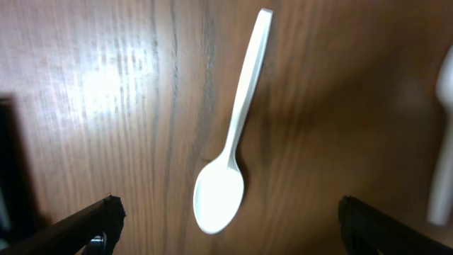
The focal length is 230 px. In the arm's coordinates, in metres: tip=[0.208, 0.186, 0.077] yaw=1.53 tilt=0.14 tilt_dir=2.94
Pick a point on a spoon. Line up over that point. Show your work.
Spoon: at (219, 184)
Going straight down, the gripper lands at: (225, 135)
Error right in the picture ≈ -0.004 m
Error up in the picture ≈ -0.042 m
Picture right, in the arm's axes = (cos(yaw), sin(yaw)) = (cos(1.53), sin(1.53)) = (0.041, 0.999)
Picture up, in the arm's axes = (-sin(yaw), cos(yaw)) = (-0.999, 0.041)
Move = error right × picture right + error up × picture up = -0.004 × (0.041, 0.999) + (-0.042) × (-0.999, 0.041) = (0.042, -0.006) m
Goal = tip + move = (0.208, 0.186) + (0.042, -0.006) = (0.250, 0.180) m
Distance to move = √(0.042² + (-0.006)²) = 0.042 m
Lined up already (within 0.02 m)? 0.042 ≥ 0.02, so no
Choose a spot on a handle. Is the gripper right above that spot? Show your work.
Handle: at (260, 34)
Going straight down, the gripper lands at: (225, 135)
Error right in the picture ≈ 0.024 m
Error up in the picture ≈ 0.074 m
Picture right, in the arm's axes = (cos(yaw), sin(yaw)) = (cos(1.53), sin(1.53)) = (0.041, 0.999)
Picture up, in the arm's axes = (-sin(yaw), cos(yaw)) = (-0.999, 0.041)
Move = error right × picture right + error up × picture up = 0.024 × (0.041, 0.999) + 0.074 × (-0.999, 0.041) = (-0.073, 0.027) m
Goal = tip + move = (0.208, 0.186) + (-0.073, 0.027) = (0.135, 0.213) m
Distance to move = √((-0.073)² + 0.027²) = 0.078 m
Lined up (within 0.02 m)? 0.078 ≥ 0.02, so no
